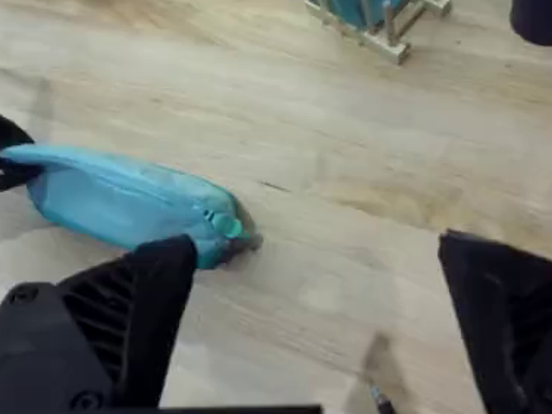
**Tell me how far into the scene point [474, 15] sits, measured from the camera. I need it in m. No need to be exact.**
0.51 metres

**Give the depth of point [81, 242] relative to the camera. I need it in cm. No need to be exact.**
55 centimetres

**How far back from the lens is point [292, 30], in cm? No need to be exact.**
57 centimetres

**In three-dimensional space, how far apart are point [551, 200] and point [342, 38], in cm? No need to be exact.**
26 centimetres

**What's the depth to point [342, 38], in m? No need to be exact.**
0.55 metres

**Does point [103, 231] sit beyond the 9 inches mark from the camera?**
yes

